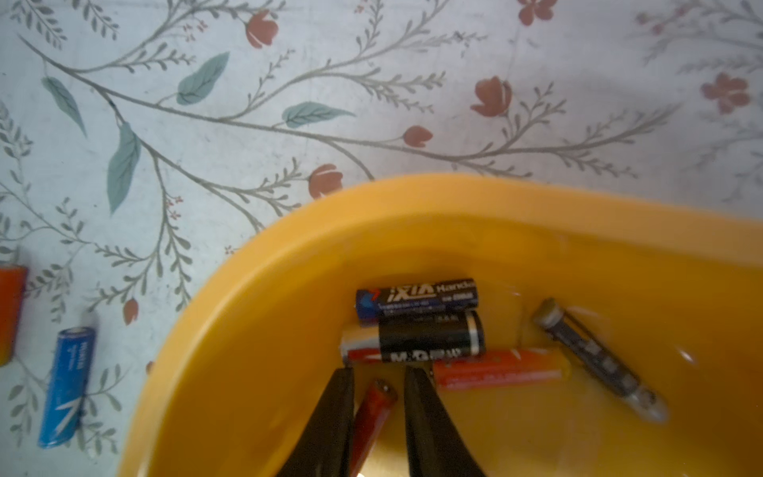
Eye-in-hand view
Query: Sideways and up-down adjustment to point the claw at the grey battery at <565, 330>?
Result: In the wrist camera view, aligning the jaws with the grey battery at <565, 330> takes a move of 2.5 in to the right and 0.8 in up.
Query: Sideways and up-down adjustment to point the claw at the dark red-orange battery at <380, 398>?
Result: In the wrist camera view, aligning the jaws with the dark red-orange battery at <380, 398> takes a move of 0.0 in to the right and 0.1 in down.
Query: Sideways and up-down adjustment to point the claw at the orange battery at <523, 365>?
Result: In the wrist camera view, aligning the jaws with the orange battery at <523, 365> takes a move of 1.9 in to the right and 0.4 in up.
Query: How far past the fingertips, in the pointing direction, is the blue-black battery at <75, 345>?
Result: In the pointing direction, the distance still to close between the jaws and the blue-black battery at <75, 345> is 0.8 in.
